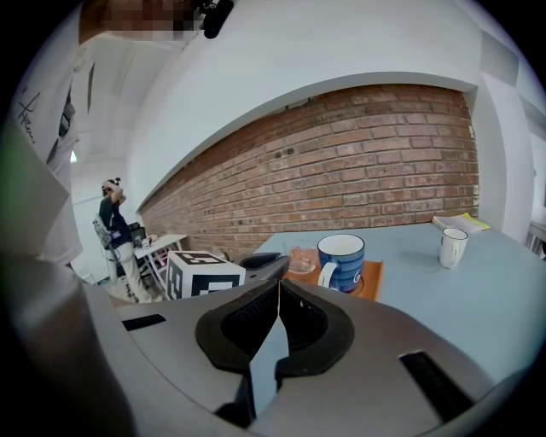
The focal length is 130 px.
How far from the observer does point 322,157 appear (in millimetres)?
560

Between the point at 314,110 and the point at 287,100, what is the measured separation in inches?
5.49

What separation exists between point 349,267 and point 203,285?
0.187 meters

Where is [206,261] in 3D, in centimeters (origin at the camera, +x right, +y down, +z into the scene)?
(-8.1, 4.8, 12.9)

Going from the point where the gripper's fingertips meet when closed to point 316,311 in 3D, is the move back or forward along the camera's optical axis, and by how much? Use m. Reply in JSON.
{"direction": "back", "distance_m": 0.043}

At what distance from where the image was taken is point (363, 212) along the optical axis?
1.810ft

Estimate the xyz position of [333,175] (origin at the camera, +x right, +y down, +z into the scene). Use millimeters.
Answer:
(262, -203, 564)

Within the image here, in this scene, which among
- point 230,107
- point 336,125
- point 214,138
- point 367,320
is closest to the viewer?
point 367,320

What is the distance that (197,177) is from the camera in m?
0.980

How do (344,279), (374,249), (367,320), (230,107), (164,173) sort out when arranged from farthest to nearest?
(164,173) → (230,107) → (374,249) → (344,279) → (367,320)

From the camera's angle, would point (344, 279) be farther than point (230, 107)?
No

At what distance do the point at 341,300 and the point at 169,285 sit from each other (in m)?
0.180

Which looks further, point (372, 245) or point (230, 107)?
point (230, 107)

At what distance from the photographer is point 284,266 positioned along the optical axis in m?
0.213

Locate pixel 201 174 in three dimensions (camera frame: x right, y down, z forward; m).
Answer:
(-0.632, -0.363, 0.945)

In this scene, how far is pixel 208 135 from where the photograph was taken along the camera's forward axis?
637 mm

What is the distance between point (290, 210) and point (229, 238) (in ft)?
1.916

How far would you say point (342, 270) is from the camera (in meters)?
0.173

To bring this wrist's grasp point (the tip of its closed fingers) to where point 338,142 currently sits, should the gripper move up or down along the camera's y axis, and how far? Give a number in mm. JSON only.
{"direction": "up", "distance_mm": 398}

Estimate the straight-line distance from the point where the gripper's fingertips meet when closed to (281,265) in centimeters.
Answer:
10.8

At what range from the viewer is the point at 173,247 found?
1295mm

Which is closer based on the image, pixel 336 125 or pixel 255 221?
pixel 336 125

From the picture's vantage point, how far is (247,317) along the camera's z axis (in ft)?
0.222

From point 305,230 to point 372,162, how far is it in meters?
0.475

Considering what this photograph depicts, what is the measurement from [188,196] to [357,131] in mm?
1410

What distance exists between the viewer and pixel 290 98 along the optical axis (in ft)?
1.479

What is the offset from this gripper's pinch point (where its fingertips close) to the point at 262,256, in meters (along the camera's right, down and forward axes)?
(-0.025, 0.022, 0.142)
